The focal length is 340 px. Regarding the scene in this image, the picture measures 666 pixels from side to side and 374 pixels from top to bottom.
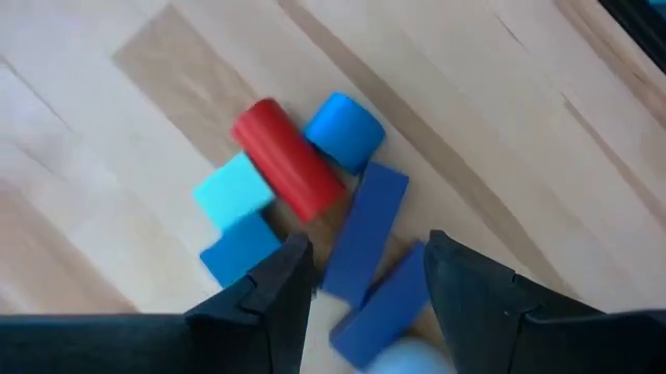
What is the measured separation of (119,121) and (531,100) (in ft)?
0.773

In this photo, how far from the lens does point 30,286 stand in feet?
0.608

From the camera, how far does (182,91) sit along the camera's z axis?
188 mm

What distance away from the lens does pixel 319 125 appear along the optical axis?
172 mm

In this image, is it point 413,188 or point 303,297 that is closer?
point 303,297

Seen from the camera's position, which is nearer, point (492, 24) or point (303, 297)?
point (303, 297)

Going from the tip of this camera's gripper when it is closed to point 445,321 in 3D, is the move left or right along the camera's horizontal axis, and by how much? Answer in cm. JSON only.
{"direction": "right", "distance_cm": 1.8}

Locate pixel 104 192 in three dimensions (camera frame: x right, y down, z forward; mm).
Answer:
(-130, 1, 187)

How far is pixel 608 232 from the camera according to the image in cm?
19.8

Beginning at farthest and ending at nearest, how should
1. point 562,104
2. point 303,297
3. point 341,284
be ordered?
point 562,104 > point 341,284 > point 303,297

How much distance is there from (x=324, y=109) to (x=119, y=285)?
0.150 metres

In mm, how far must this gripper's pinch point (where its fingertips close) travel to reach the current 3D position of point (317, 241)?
85

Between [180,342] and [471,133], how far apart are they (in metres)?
0.191

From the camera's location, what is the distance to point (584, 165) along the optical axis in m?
0.197

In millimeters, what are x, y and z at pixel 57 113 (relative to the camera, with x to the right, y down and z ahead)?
(-155, -43, 185)

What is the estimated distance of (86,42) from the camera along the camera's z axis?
18.5 cm

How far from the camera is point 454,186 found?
0.194 metres

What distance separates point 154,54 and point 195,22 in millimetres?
29

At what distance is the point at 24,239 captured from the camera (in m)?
0.185

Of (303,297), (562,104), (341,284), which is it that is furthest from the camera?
(562,104)

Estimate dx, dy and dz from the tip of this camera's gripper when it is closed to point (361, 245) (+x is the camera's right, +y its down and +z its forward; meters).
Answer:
(0.003, 0.010, 0.065)

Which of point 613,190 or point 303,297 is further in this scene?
point 613,190

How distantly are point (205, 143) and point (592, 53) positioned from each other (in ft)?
0.757

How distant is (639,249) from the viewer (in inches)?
7.84

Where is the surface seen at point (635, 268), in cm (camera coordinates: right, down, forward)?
(17.9, 4.7, 19.9)

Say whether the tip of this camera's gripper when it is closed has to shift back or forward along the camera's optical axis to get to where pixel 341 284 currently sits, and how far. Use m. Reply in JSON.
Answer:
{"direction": "forward", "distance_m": 0.064}

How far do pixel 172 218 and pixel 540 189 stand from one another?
0.213 m
